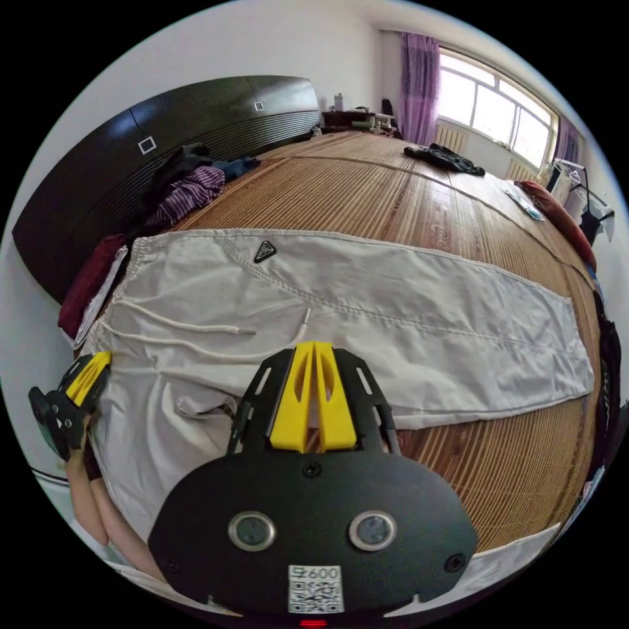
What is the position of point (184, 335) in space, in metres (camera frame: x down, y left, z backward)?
(0.023, 0.206, -0.267)

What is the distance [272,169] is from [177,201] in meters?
0.382

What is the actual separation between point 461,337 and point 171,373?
434 millimetres

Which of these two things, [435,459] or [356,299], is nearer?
[435,459]

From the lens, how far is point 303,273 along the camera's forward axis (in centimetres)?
30.7

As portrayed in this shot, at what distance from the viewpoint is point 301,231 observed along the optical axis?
1.165 ft

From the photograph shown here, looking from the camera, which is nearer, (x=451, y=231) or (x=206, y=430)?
(x=206, y=430)

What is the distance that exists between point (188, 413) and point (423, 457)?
0.307 metres

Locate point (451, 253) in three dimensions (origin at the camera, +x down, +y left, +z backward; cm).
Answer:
(-13.5, -28.2, -30.0)

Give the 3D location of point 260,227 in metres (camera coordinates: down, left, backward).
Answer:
(-0.216, 0.115, -0.393)

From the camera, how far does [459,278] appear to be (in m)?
0.265

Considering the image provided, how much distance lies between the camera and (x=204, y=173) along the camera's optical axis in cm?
49.8

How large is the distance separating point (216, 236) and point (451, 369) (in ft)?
1.687

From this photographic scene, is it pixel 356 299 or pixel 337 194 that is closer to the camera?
pixel 356 299

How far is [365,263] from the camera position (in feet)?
0.973

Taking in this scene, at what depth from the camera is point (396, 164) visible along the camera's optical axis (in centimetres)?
54.0

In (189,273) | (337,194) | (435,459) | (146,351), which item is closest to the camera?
(435,459)

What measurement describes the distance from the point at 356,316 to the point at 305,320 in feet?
0.237

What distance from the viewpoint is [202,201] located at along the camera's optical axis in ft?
1.623

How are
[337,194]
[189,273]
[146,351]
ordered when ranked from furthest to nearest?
1. [337,194]
2. [189,273]
3. [146,351]

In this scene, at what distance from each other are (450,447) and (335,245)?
0.360 meters

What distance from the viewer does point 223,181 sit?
0.554 m

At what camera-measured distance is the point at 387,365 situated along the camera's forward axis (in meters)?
0.217
